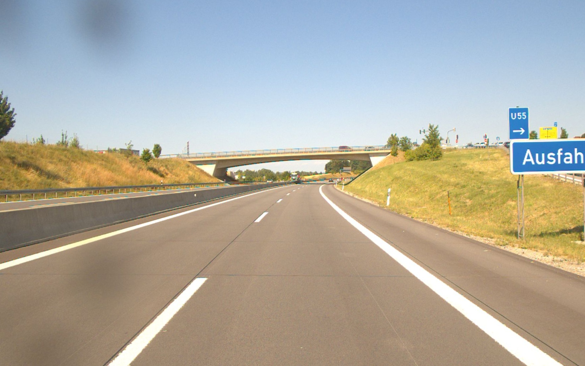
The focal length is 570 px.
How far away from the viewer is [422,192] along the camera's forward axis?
4785 cm

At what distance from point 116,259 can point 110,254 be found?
67cm

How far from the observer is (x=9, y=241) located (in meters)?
12.4

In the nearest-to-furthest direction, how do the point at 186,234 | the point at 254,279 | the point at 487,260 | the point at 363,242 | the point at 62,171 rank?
the point at 254,279, the point at 487,260, the point at 363,242, the point at 186,234, the point at 62,171

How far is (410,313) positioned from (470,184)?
3608 cm

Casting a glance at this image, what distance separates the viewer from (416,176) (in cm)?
6039

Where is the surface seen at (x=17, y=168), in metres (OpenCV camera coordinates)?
(-26.34, -1.30, 55.92)

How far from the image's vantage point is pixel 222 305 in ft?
22.7

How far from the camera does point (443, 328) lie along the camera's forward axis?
5.87 meters

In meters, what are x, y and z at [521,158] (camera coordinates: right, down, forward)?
(6.74, -0.69, 16.67)

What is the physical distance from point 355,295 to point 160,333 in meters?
2.85

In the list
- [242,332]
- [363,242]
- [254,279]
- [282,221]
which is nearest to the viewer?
[242,332]

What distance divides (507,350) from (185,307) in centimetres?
364

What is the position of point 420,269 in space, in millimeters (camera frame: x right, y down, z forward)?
(2253, 1450, 10059)

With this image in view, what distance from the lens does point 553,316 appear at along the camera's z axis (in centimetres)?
638

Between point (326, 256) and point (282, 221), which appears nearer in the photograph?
point (326, 256)

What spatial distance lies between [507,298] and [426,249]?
16.8ft

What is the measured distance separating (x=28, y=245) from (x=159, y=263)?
4.39m

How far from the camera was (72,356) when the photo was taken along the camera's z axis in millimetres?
4990

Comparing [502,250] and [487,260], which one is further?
[502,250]

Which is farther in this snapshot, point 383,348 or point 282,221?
point 282,221

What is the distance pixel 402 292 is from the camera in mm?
7686

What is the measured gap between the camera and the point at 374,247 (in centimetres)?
1298
